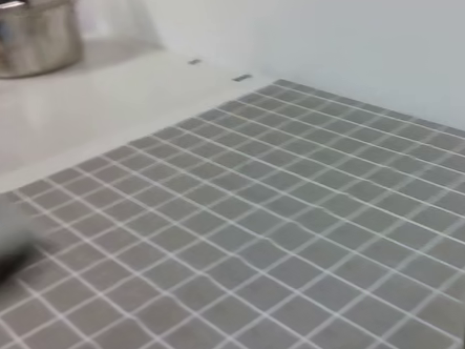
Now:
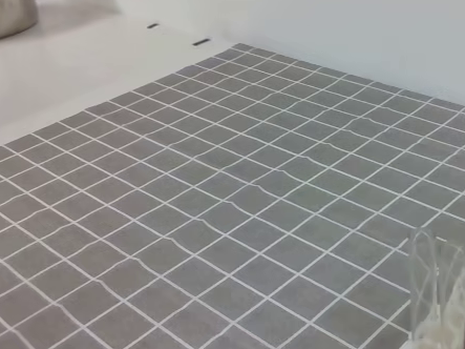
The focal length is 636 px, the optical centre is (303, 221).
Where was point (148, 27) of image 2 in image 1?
[190, 63]
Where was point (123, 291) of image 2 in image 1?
[157, 328]
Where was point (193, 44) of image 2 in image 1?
[234, 80]
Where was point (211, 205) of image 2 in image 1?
[248, 241]
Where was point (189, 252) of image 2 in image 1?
[225, 289]
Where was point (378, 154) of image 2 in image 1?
[419, 191]
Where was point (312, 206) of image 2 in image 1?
[350, 244]
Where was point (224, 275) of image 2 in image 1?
[259, 314]
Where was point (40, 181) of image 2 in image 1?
[79, 214]
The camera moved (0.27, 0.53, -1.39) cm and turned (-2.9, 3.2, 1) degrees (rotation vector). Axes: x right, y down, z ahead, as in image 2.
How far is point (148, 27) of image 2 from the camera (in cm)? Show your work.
Same point in image 1: (190, 63)
Lens distortion: small
Corrected for the turn = (190, 63) rotated by (2.9, -3.2, -1) degrees = (148, 29)
Disparity in y = 29 - 27 = 2 px, too small to triangulate
Depth ≈ 114.5 cm
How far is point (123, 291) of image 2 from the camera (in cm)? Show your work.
Same point in image 1: (157, 328)
Lens distortion: small
Corrected for the turn = (157, 328) rotated by (2.9, -3.2, -1) degrees = (122, 299)
Disparity in y = 299 - 291 = 8 px, too small to triangulate
Depth ≈ 54.1 cm
